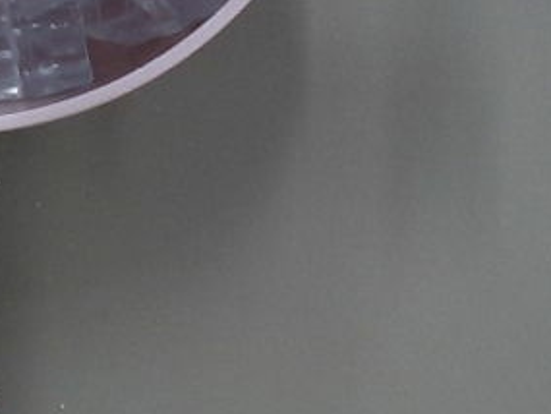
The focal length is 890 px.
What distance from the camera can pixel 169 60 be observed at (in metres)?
0.215

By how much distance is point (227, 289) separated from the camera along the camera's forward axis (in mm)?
305

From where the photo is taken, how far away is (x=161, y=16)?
24.8 centimetres

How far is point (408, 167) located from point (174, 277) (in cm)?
9.0

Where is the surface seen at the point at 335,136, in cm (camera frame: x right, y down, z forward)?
(2.1, -2.4, 31.2)

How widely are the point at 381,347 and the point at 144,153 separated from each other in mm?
106

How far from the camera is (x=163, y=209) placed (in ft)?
0.998

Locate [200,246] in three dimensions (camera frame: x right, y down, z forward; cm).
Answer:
(-2.6, 1.4, 30.5)

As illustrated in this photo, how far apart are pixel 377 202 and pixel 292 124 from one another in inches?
1.57

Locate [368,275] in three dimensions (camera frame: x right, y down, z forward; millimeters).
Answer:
(32, 24, 311)

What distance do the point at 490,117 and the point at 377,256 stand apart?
63 mm

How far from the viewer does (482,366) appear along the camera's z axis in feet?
1.031

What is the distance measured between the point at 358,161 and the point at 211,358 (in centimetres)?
8.5

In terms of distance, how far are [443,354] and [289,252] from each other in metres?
0.065

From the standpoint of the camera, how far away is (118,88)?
21.3cm

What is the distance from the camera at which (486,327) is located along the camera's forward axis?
0.315 meters

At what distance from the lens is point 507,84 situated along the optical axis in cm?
32.0

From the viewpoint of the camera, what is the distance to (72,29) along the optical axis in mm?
253
